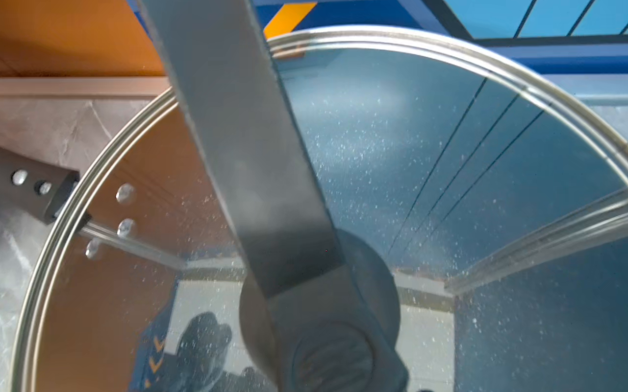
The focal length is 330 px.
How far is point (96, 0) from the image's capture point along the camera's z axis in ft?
0.946

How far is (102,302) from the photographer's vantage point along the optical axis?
18.4 centimetres

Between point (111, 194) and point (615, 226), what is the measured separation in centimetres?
26.4

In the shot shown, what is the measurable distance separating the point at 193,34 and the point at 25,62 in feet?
1.325

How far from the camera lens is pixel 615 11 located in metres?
0.263

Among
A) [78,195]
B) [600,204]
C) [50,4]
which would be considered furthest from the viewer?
[50,4]

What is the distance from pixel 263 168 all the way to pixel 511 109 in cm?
15.0

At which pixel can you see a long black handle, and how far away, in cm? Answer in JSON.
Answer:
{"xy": [238, 114], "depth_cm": 9.9}

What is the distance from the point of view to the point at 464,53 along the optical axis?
189 mm

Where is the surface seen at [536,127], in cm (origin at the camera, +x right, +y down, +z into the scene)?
(11.3, -3.2, 17.9)

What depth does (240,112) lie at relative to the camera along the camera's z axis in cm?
9.9

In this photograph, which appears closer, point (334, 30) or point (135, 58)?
point (334, 30)

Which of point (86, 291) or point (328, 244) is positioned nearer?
point (328, 244)

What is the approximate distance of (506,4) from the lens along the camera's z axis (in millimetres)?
265

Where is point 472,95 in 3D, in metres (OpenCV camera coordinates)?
(0.087, -0.051, 0.194)

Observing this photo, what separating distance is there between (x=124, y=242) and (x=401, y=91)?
193 mm

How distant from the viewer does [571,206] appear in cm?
17.1

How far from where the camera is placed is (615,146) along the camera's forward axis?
16.1 centimetres
